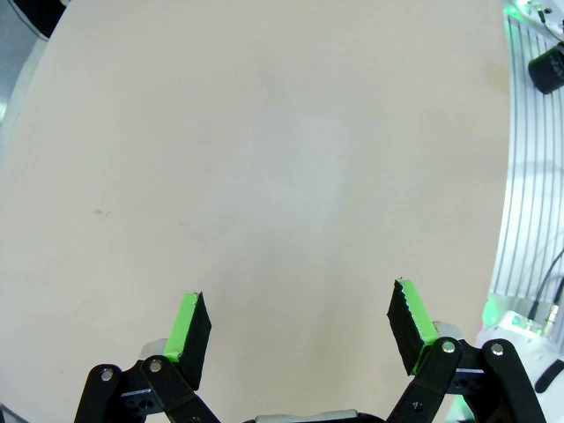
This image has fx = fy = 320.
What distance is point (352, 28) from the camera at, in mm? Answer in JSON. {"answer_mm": 314}
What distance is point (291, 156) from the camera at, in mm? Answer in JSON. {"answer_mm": 305}
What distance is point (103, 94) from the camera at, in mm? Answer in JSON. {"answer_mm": 302}
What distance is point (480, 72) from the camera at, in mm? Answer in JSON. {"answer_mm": 318}
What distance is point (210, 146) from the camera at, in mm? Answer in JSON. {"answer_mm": 303}
